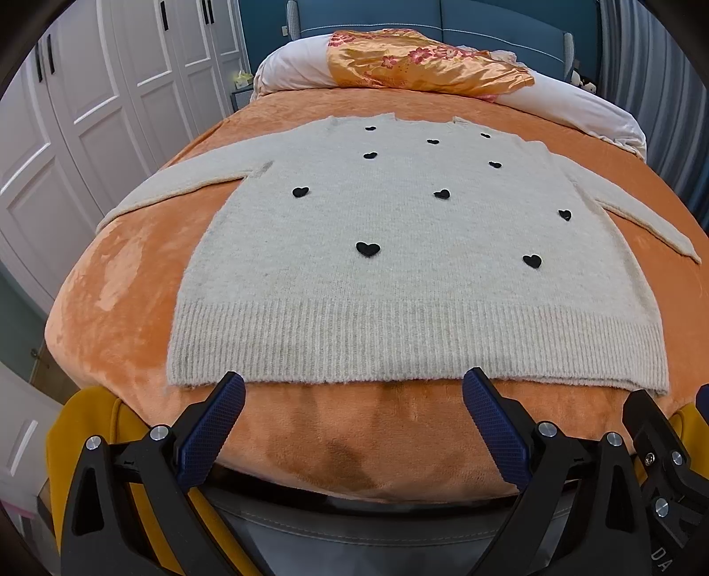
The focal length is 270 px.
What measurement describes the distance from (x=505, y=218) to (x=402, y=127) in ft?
0.97

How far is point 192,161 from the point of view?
0.42 meters

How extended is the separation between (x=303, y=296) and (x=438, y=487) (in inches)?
6.33

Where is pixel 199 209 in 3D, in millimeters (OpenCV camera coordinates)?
(-211, -118, 311)

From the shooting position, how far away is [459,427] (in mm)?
147

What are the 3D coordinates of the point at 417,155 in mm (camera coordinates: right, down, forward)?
(87, -201, 345)

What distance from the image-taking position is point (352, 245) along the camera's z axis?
0.23 meters

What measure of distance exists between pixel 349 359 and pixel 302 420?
4.9 centimetres

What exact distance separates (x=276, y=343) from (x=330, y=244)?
0.329ft

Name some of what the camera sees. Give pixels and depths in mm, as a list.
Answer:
- cream knitted sweater [398, 265]: 216 mm

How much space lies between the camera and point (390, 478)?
135 millimetres

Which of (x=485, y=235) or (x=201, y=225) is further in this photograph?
(x=201, y=225)

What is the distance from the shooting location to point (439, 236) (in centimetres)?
23.5

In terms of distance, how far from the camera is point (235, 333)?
0.19 m

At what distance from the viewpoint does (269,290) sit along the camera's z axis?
20.7 centimetres

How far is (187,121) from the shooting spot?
1072 millimetres

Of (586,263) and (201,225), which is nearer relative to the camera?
(586,263)

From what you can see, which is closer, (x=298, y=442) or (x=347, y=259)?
(x=298, y=442)
